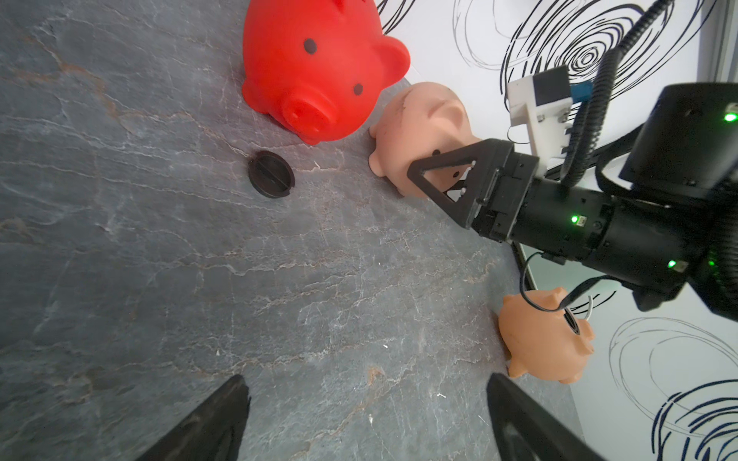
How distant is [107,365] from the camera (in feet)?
0.370

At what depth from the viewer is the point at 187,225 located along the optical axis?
0.495ft

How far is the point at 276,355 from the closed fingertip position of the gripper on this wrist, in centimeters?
9.2

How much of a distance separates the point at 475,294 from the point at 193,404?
364 millimetres

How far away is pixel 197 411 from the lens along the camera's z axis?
7.3cm

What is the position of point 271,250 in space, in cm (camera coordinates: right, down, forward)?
(-6.7, 1.2, 18.3)

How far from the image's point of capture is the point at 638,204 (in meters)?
0.182

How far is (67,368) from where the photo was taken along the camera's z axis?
0.344 ft

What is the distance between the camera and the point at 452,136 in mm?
248

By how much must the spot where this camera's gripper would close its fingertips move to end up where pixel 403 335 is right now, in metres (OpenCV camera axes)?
(0.036, 0.043, 0.156)

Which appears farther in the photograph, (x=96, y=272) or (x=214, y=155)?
(x=214, y=155)

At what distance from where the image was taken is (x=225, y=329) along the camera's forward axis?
148mm

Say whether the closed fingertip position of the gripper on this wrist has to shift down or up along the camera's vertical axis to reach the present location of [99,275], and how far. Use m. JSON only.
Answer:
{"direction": "up", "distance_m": 0.032}

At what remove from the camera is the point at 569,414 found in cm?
53.0

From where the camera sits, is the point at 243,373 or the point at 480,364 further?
the point at 480,364

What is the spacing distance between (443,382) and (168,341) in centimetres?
25.1

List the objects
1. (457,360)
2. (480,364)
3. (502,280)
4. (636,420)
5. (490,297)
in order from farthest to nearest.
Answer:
(636,420) → (502,280) → (490,297) → (480,364) → (457,360)

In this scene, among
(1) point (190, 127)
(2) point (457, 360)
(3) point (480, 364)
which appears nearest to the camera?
(1) point (190, 127)

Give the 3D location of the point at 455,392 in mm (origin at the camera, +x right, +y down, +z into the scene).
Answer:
(98, 164, 282)

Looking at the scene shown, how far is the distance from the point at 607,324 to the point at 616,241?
0.610 meters

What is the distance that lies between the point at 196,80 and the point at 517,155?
0.793 feet

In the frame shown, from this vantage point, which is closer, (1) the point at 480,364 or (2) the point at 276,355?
(2) the point at 276,355

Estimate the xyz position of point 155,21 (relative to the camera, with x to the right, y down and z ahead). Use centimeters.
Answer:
(-14.3, -13.4, 17.4)

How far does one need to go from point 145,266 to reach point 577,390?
84.5 cm

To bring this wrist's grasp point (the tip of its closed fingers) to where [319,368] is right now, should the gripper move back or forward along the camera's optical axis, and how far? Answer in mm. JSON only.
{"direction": "forward", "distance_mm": 86}

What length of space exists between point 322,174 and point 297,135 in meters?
0.038

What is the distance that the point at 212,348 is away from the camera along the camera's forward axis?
0.463 ft
